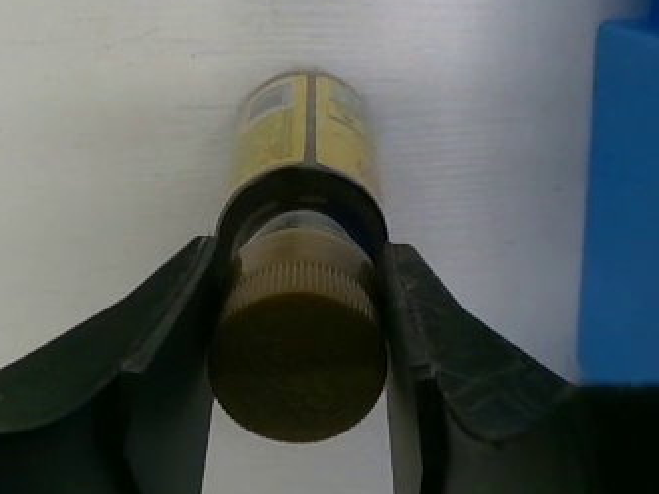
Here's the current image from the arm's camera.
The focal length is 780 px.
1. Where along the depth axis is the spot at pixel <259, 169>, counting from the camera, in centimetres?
17.1 centimetres
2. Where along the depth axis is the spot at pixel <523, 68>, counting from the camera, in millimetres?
260 millimetres
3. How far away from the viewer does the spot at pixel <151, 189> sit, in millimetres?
273 millimetres
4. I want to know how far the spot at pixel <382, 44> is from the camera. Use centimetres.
25.6 centimetres
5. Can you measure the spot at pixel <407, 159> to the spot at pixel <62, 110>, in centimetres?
12.0 centimetres
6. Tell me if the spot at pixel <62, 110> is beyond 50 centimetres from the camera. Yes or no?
No
